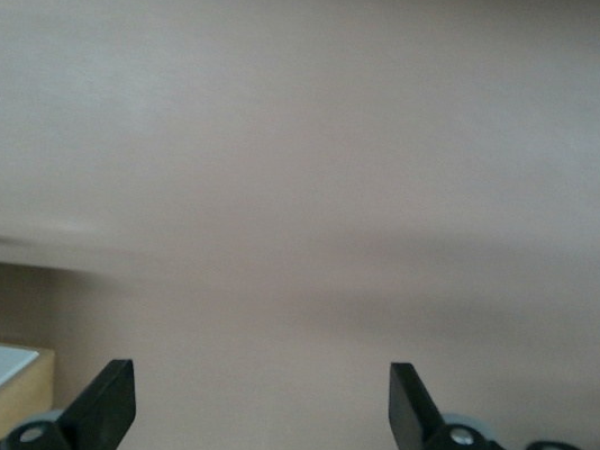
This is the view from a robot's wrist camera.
The camera sees the surface at x=215, y=318 at a depth of 50.8 cm.
The depth of the surface at x=481, y=318 is 51.1 cm.
In this image, the depth of the surface at x=328, y=35 is roughly 45.4 cm.
The image puts the surface at x=409, y=44 at a depth of 45.7 cm.
The z-distance from the camera to the surface at x=466, y=26 is 45.4 cm.
The surface at x=328, y=35 lies at a distance from the surface at x=215, y=318 of about 34.0 cm.
